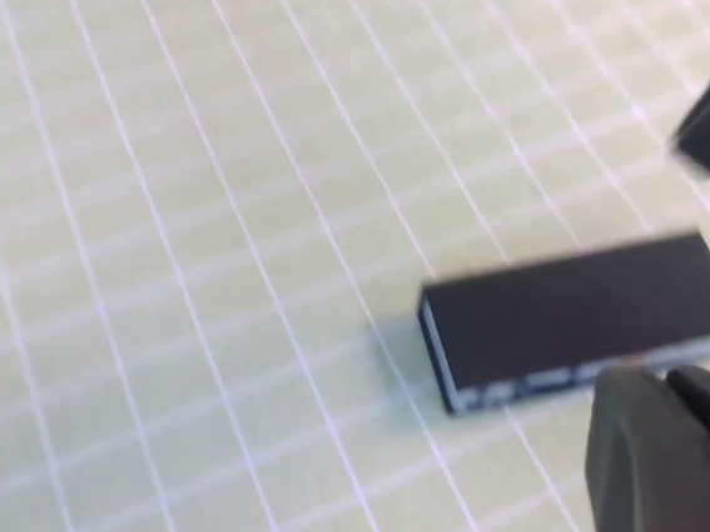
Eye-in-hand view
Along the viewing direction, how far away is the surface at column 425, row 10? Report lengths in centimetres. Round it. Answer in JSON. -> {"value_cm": 58}
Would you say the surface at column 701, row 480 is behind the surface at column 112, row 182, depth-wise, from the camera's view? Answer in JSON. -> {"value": false}
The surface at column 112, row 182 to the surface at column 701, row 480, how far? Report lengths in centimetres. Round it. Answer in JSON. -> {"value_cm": 48}
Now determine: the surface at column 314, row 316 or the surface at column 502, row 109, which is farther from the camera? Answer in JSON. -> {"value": "surface at column 502, row 109"}
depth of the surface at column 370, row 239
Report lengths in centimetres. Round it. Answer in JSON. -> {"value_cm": 49}
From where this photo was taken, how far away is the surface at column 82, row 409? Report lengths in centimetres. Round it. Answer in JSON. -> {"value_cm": 43}
